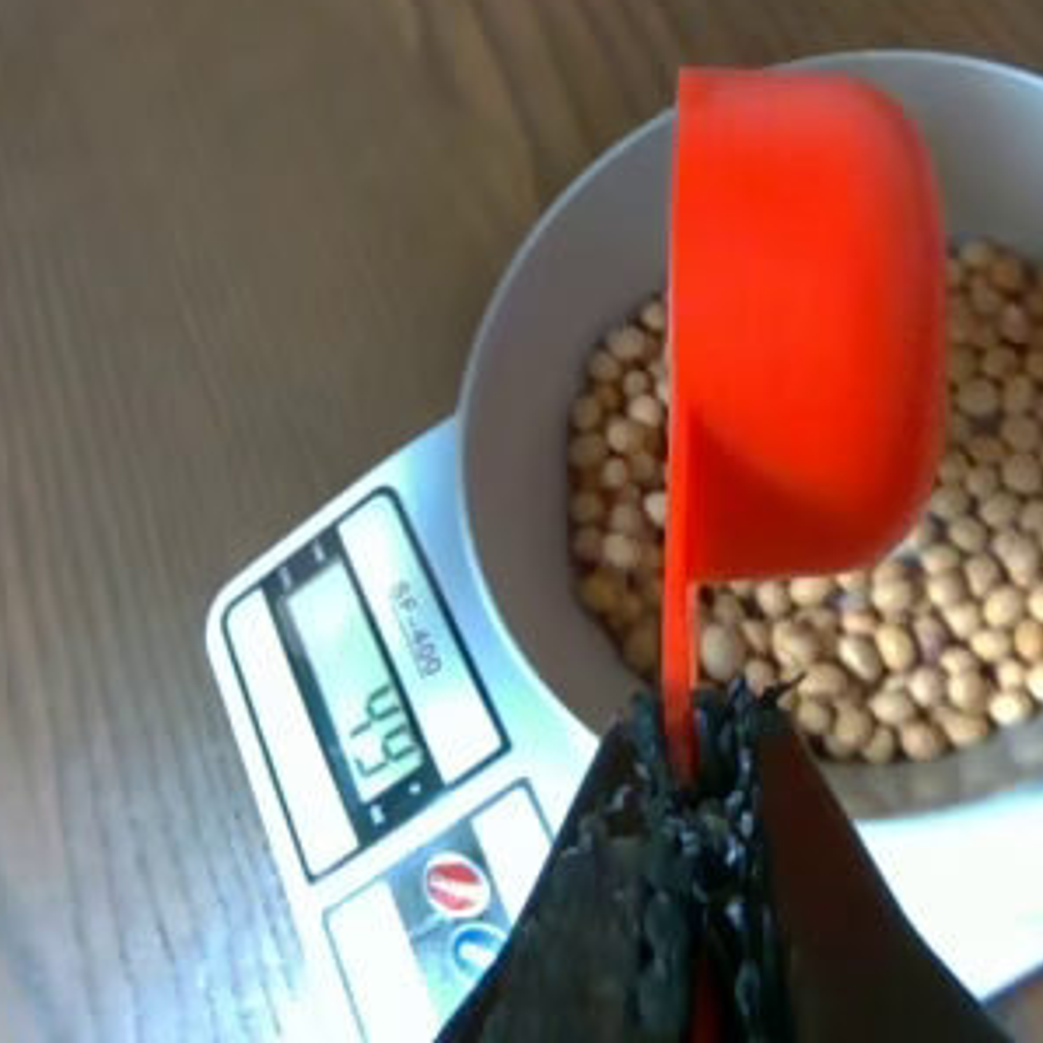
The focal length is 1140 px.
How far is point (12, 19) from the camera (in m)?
0.398
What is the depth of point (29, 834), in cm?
27.9
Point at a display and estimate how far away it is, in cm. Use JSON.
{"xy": [379, 743], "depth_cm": 24.0}
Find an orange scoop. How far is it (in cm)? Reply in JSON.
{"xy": [806, 218], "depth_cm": 12.4}
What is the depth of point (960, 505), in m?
0.192
